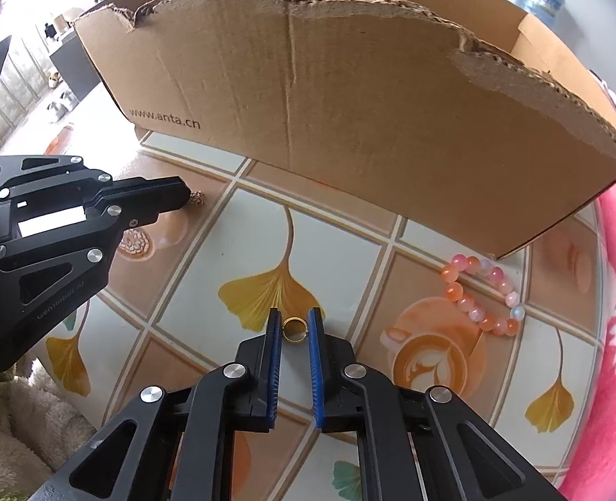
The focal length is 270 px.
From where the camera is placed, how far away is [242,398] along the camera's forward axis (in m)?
0.070

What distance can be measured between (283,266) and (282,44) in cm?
10.1

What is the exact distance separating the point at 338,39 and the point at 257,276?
110 millimetres

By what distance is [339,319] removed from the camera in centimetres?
12.7

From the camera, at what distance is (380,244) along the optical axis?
0.463ft

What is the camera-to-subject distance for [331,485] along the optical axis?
9.6 centimetres

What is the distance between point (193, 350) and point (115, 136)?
186mm

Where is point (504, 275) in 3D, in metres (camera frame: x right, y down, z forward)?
(0.114, 0.014, 0.129)

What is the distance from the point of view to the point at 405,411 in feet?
0.216

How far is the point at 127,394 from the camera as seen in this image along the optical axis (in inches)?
4.26

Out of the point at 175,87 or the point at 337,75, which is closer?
the point at 337,75

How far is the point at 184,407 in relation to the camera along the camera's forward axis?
66 millimetres

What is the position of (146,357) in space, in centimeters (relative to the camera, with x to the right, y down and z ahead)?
(-8.3, 5.6, 11.7)

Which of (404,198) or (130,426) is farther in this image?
(404,198)

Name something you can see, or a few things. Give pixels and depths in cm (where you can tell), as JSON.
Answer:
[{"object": "small gold ring", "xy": [293, 329]}, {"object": "cardboard box", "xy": [358, 107], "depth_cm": 9.4}, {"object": "desk", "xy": [380, 226], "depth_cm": 14.5}, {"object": "pink bead bracelet", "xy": [484, 295]}]

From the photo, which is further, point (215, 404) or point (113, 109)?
point (113, 109)

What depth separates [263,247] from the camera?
0.459ft

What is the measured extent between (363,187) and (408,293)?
5.9cm
